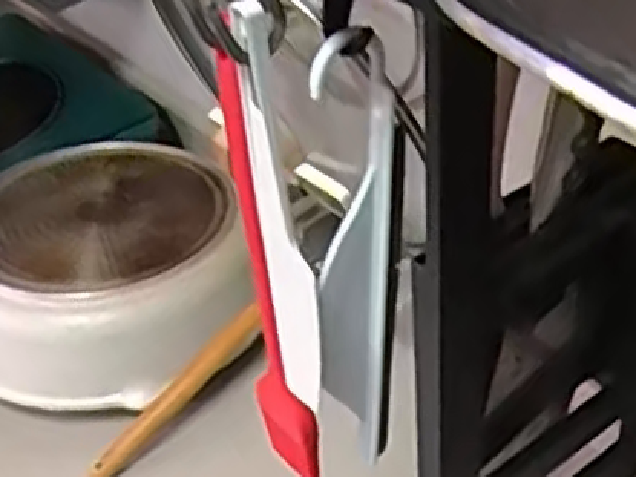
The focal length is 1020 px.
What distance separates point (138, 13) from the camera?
1056 millimetres

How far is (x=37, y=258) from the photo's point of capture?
0.793 metres

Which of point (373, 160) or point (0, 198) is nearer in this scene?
point (373, 160)

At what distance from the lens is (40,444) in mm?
763

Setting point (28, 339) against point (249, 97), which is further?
point (28, 339)

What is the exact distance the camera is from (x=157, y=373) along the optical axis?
759mm

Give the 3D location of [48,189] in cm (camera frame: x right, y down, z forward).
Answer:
(-23.0, -4.2, 87.4)

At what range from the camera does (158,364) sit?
2.488ft

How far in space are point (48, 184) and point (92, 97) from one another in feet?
0.914

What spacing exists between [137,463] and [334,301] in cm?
46.1

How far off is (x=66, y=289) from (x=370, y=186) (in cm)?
47.8

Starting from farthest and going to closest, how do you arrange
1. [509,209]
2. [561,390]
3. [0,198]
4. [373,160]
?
1. [0,198]
2. [561,390]
3. [509,209]
4. [373,160]

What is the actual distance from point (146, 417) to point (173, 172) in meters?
0.210

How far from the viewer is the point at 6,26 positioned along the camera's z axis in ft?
4.046

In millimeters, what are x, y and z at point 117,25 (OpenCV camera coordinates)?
(-209, -221, 1064)

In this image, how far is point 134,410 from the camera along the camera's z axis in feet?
2.488

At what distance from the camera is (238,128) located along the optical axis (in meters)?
0.311

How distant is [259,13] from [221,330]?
50.3cm

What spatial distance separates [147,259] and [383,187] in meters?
0.479

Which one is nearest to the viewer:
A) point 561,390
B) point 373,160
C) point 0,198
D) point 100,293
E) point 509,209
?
point 373,160

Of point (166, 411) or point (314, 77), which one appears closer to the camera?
point (314, 77)

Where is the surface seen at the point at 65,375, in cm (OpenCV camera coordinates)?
(-18.7, 10.1, 75.9)

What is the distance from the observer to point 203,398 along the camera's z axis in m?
0.795
